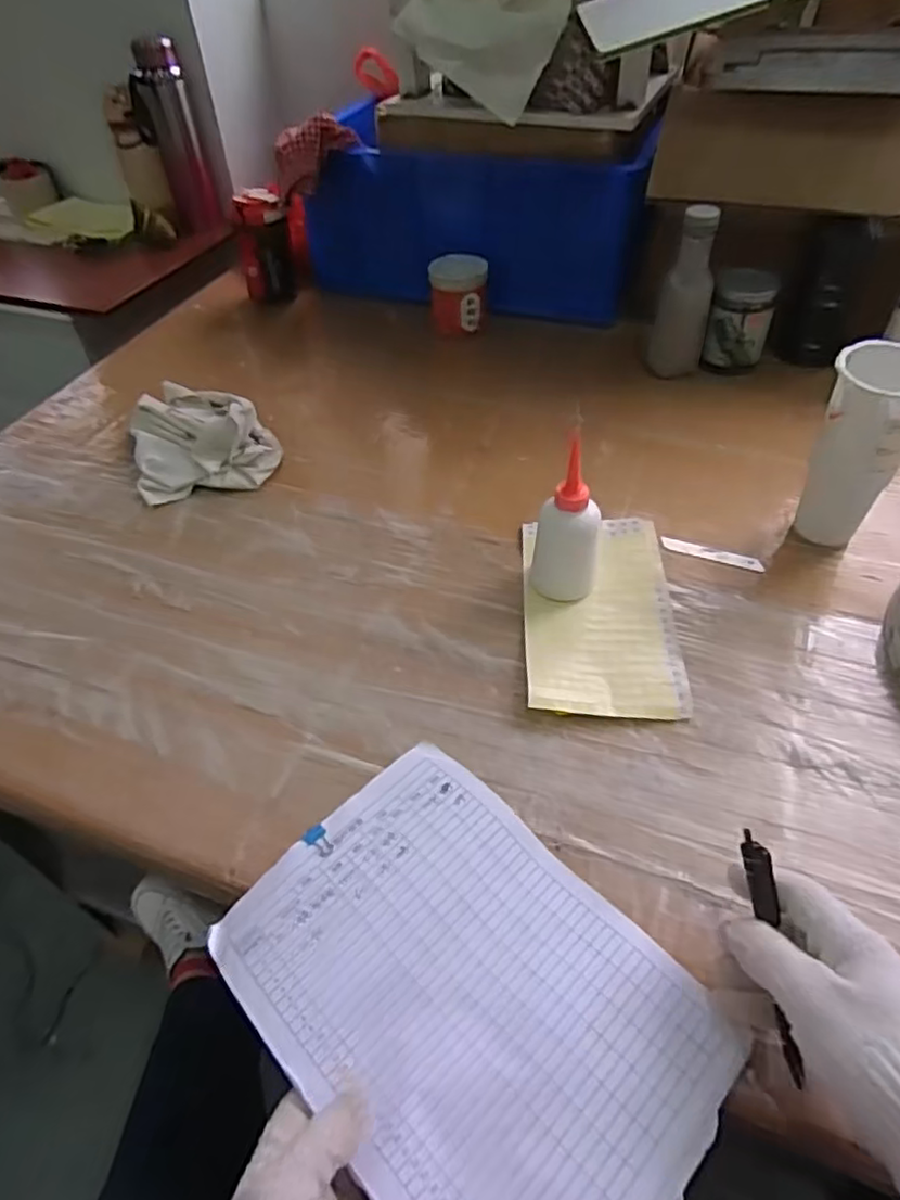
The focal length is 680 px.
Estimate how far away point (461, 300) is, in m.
0.975
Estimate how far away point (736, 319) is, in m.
0.868
